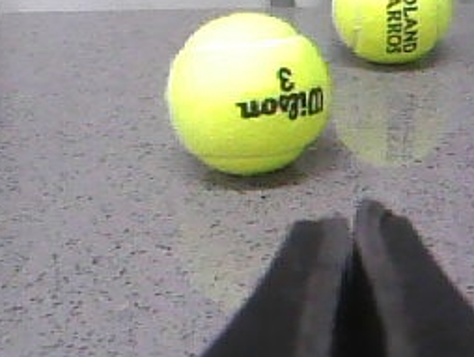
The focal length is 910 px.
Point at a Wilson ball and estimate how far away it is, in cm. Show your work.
Position in the image: (247, 94)
Edges: (165, 93), (331, 93)
Apparent size = 331 - 165 = 166 px
Real size: about 6.9 cm
Depth = focal length * real size / apparent size = 910 * 6.9 / 166 = 37.8 cm
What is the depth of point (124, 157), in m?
0.416
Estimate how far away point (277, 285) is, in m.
0.099
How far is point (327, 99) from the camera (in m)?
0.389
